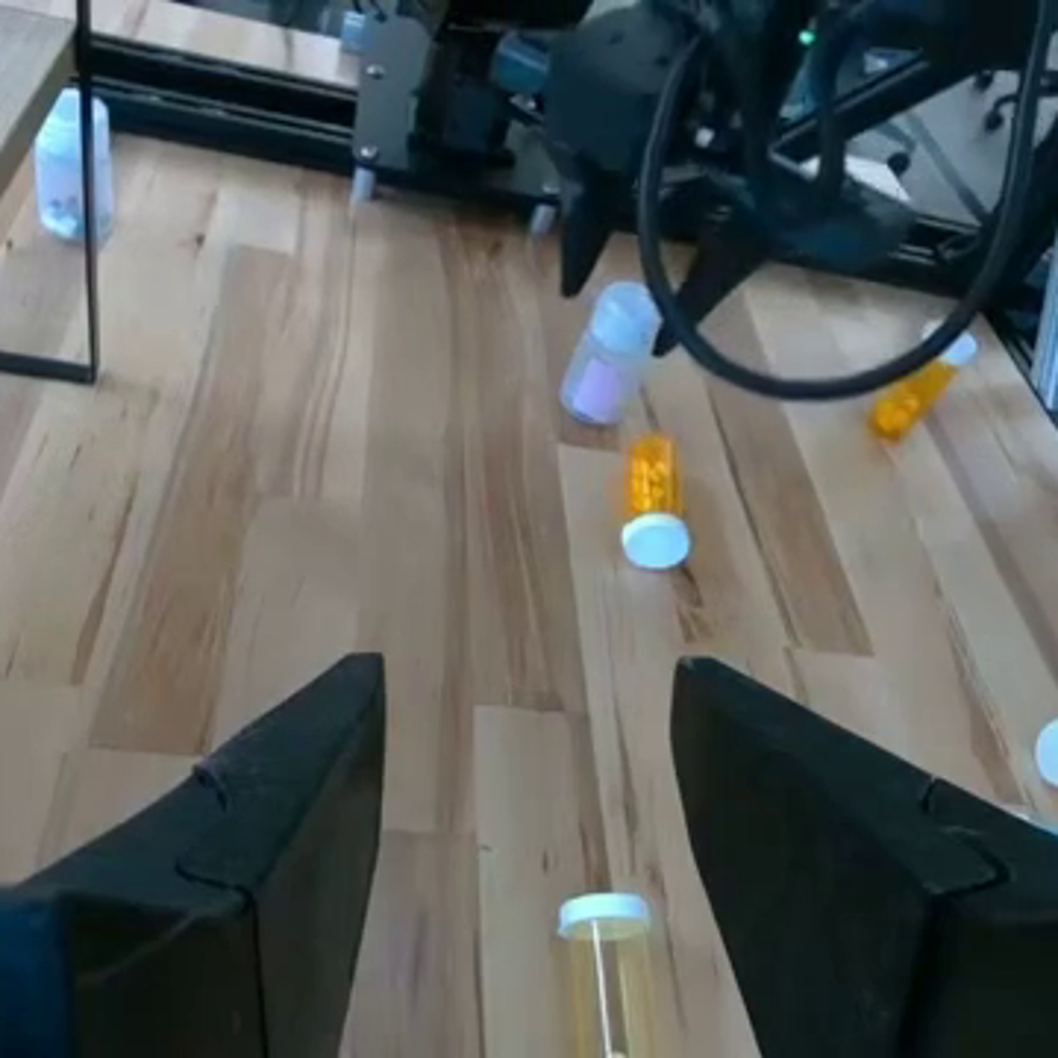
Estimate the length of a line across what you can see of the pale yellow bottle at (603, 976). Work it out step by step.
Actual span: about 2.6 cm
Opposite edges: (567, 978), (649, 974)
Apparent span = sqrt((649 - 567)^2 + (978 - 974)^2) = 82 px
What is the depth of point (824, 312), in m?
0.573
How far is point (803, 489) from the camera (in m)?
0.459
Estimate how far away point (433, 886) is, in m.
0.292
